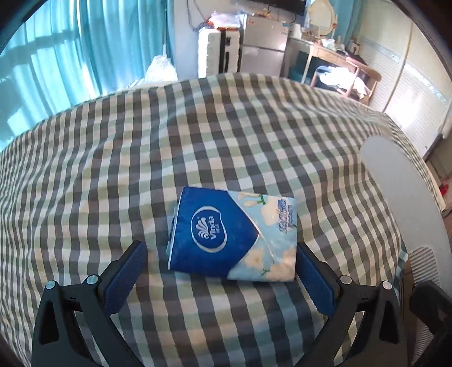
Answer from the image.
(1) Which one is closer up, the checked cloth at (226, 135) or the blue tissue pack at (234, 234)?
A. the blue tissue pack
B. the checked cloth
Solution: A
